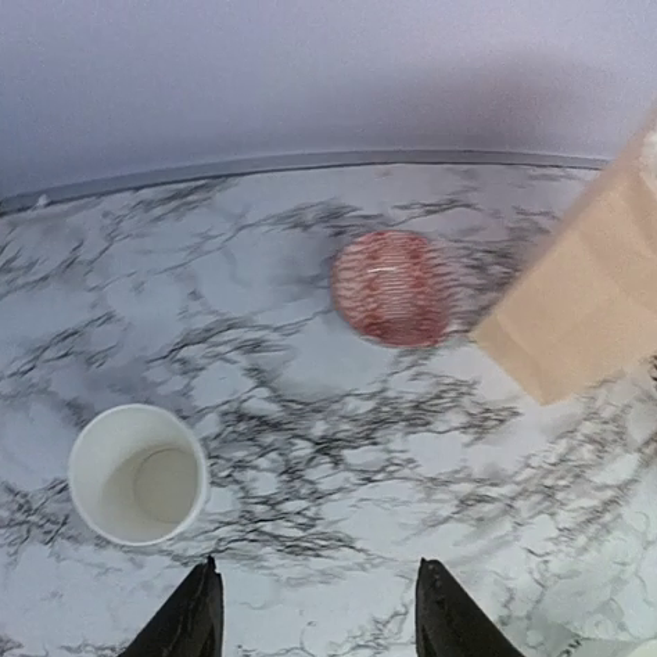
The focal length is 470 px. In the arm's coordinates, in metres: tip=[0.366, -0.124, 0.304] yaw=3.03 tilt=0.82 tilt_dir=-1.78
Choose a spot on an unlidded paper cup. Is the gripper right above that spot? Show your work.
Unlidded paper cup: at (155, 491)
Spot straight below the gripper: (284, 538)
Gap right in the picture: about -0.105 m
Gap up in the picture: about 0.036 m
Picture right, in the arm's axes = (cos(yaw), sin(yaw)) = (cos(3.03), sin(3.03)) = (-0.994, 0.111)
Picture up, in the arm's axes = (-sin(yaw), cos(yaw)) = (-0.111, -0.994)
Move = gap right * picture right + gap up * picture up = -0.105 * (-0.994, 0.111) + 0.036 * (-0.111, -0.994) = (0.100, -0.047) m
Target = tip + move = (0.366, -0.124) + (0.100, -0.047) = (0.466, -0.171) m
Length of the move = sqrt(0.100^2 + (-0.047)^2) = 0.110 m
Lined up (within 0.02 m)? 0.110 >= 0.02, so no
